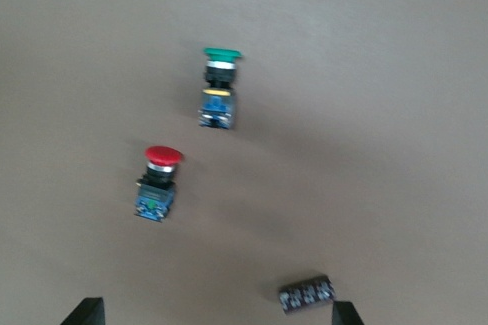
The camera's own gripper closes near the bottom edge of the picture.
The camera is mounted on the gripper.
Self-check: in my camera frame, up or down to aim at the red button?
Up.

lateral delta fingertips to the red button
Left 8.0 centimeters.

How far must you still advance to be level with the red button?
25.5 centimeters.

